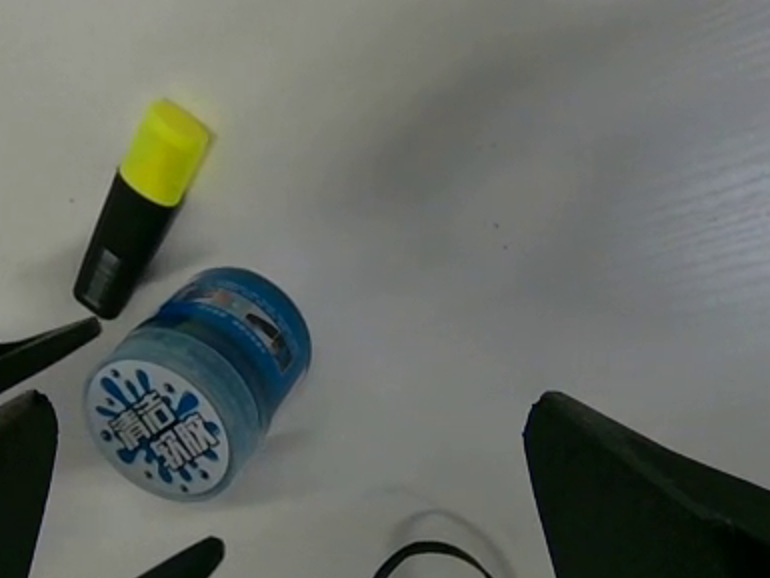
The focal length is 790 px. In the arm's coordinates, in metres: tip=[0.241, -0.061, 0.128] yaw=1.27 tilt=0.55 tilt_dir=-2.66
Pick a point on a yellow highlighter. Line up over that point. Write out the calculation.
Yellow highlighter: pixel (159, 167)
Spot straight below the gripper: (462, 173)
Error right in the image ≈ -0.110 m
Error up in the image ≈ -0.006 m
Image right, in the arm's axes = (cos(yaw), sin(yaw)) = (cos(1.27), sin(1.27)) = (0.296, 0.955)
Image up, in the arm's axes = (-sin(yaw), cos(yaw)) = (-0.955, 0.296)
Move = error right * image right + error up * image up = -0.110 * (0.296, 0.955) + (-0.006) * (-0.955, 0.296) = (-0.027, -0.107) m
Goal = tip + move = (0.241, -0.061) + (-0.027, -0.107) = (0.214, -0.168) m
Distance to move = sqrt((-0.027)^2 + (-0.107)^2) = 0.110 m
Lined up before moving (within 0.02 m)? 0.110 >= 0.02, so no
